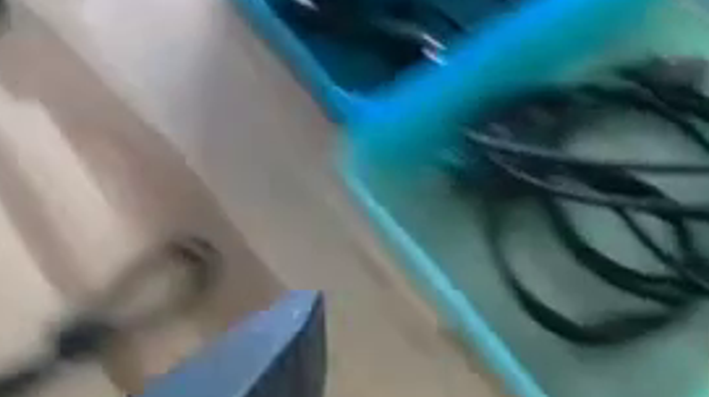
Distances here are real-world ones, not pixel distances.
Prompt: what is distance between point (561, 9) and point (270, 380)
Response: 37.0 cm

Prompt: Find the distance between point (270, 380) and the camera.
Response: 8.2 cm

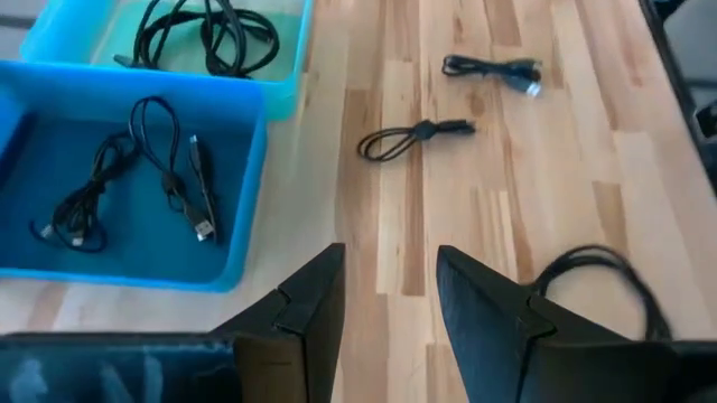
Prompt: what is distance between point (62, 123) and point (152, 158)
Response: 11.9 cm

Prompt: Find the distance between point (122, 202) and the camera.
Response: 34.3 cm

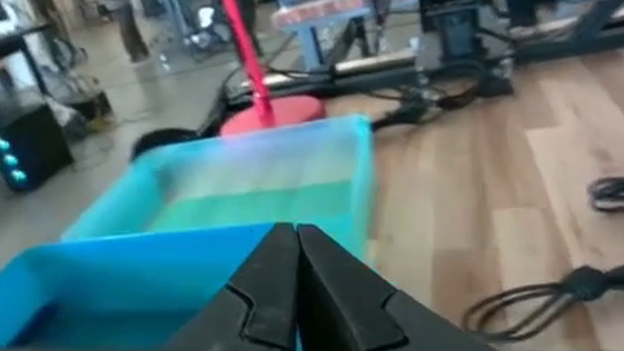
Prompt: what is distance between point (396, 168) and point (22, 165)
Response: 355.0 cm

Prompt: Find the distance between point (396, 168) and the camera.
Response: 52.9 cm

